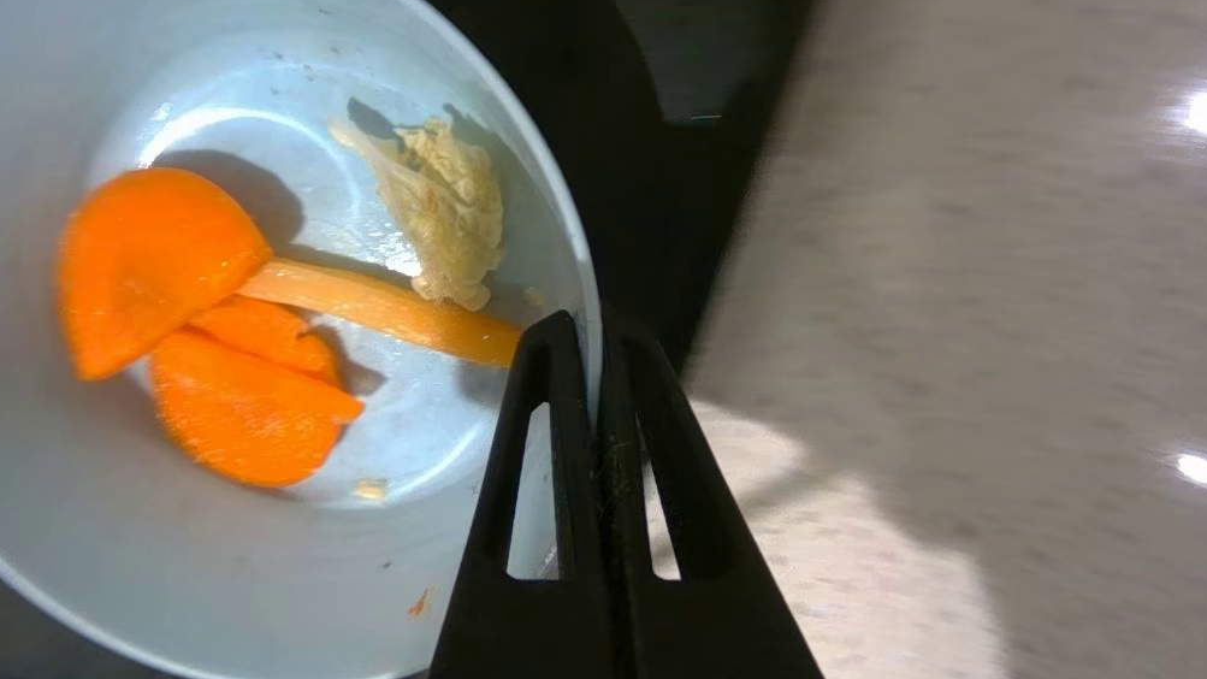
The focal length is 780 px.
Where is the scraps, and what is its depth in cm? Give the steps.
Pixel: (232, 326)
Endpoints: (208, 310), (330, 352)
Apparent size = √((330 - 208)² + (352 - 310)²) = 129 px
Actual size ≈ 2.6 cm
Depth = focal length × actual size / apparent size = 780 × 2.6 / 129 = 15.7 cm
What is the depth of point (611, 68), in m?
0.15
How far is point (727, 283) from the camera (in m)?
0.16
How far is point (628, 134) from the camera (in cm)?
15.1
